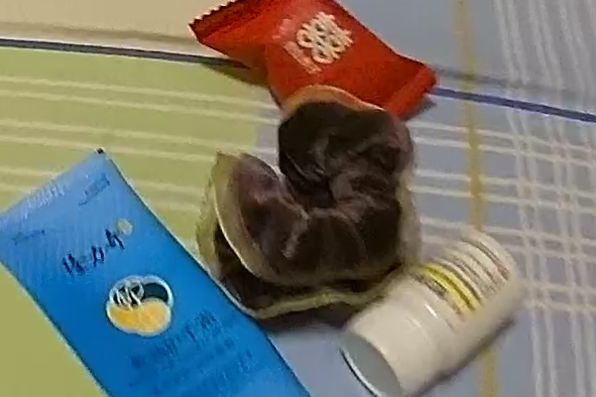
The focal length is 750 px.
The span of the small white bottle along its longest direction is 5 cm.
From the image, the width of the small white bottle is estimated at 3 cm.
Of the blue hand cream tube and the red wrapper, the one nearer the lens is the blue hand cream tube.
From where the picture was taken, the small white bottle is about 18 cm away.
